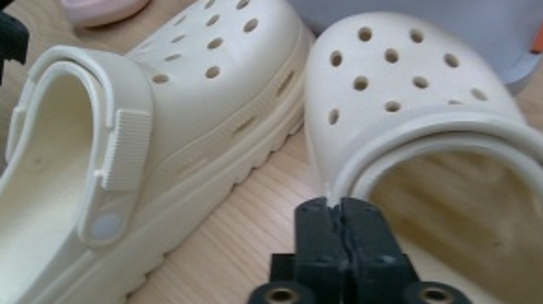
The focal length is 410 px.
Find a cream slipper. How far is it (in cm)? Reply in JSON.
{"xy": [146, 127], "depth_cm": 18.4}
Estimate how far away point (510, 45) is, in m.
0.24
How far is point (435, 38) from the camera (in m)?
0.19
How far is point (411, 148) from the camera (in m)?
0.12
